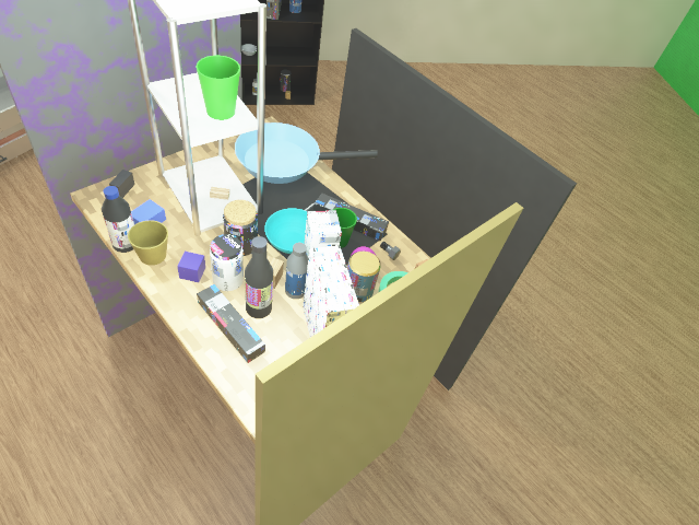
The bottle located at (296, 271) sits 1.20 meters from the camera.
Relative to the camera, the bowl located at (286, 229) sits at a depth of 1.41 meters.
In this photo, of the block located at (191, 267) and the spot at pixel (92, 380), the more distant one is the spot at pixel (92, 380).
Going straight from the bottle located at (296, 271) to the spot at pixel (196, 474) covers 1.09 meters.
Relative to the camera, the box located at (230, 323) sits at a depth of 1.17 meters.
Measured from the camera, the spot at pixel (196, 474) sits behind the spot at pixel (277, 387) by 1.05 meters.
